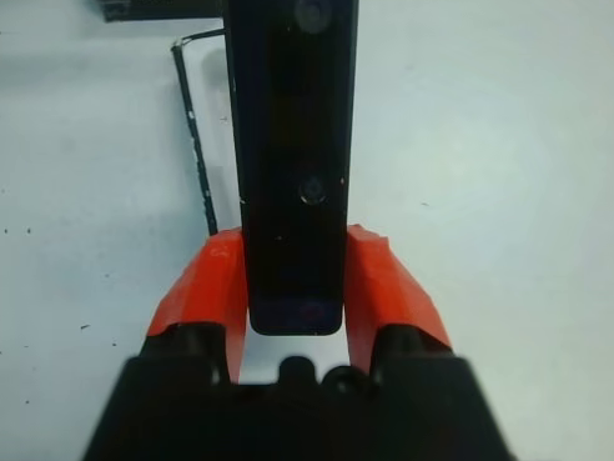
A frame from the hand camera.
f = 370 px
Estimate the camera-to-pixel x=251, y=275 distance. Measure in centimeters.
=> Approximately 11.5 centimetres.
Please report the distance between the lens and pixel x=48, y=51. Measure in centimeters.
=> About 16.7 centimetres from the camera.
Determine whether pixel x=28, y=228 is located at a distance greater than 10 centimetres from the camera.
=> Yes.
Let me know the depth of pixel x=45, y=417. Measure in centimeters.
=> It's 13.5 centimetres away.
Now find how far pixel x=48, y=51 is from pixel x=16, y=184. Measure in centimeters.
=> 6.1 centimetres or so.
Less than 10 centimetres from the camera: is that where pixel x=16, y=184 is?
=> No.
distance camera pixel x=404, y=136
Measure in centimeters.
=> Somewhere near 16.7 centimetres.
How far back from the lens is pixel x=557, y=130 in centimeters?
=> About 17.1 centimetres from the camera.
